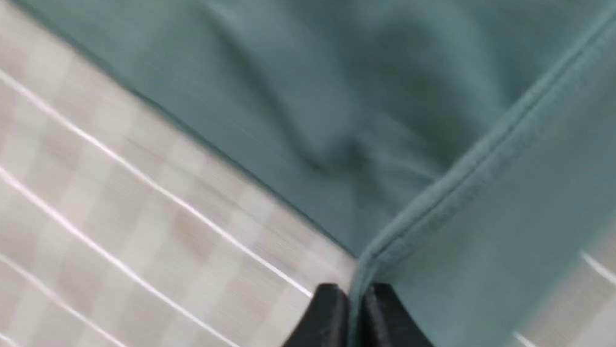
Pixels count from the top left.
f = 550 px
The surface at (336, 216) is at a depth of 25.4 cm.
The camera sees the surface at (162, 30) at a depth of 25.5 cm.
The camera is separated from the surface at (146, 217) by 28.3 cm.
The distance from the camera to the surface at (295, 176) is 25.6 cm.
